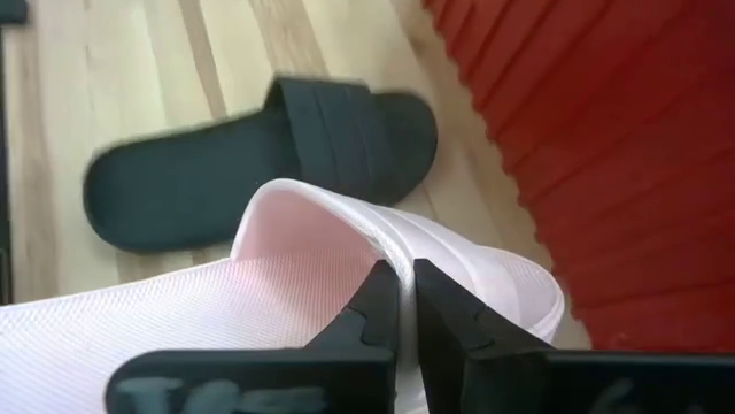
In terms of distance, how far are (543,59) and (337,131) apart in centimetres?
14.5

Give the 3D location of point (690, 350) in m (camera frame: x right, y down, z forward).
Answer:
(0.175, 0.076, 0.201)

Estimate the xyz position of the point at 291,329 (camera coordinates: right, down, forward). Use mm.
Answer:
(-26, 40, 125)

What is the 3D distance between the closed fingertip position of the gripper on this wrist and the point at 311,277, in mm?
39

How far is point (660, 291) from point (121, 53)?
1.333 feet

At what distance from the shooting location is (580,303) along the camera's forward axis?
0.902 ft

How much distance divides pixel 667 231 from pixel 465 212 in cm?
12.9

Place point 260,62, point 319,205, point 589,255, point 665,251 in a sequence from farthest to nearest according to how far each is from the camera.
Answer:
1. point 260,62
2. point 589,255
3. point 665,251
4. point 319,205

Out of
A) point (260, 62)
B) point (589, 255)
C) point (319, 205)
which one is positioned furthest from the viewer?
point (260, 62)

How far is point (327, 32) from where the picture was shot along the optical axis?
0.339 metres

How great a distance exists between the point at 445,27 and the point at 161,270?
0.315 metres

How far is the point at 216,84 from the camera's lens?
0.298m

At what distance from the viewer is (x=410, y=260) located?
100 mm

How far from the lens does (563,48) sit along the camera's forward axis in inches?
8.98

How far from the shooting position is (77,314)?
124 mm

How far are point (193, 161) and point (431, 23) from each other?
264mm

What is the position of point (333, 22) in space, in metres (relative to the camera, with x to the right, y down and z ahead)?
(-0.033, -0.173, 0.345)

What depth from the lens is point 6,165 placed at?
24.4 cm

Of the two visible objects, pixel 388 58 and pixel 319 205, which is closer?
pixel 319 205

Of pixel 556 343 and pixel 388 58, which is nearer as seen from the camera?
pixel 556 343

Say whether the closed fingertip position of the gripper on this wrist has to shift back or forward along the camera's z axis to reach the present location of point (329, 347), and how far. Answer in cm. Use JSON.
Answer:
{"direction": "back", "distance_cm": 5.1}

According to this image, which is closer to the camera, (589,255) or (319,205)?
(319,205)

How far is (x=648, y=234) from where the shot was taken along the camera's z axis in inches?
8.14

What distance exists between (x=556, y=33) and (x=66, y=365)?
29.0 cm

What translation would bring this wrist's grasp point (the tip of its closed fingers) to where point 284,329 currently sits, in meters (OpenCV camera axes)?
(-0.039, 0.022, 0.016)

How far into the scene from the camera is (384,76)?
1.088ft

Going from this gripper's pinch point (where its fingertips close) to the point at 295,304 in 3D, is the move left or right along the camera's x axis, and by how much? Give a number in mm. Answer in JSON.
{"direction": "left", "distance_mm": 36}
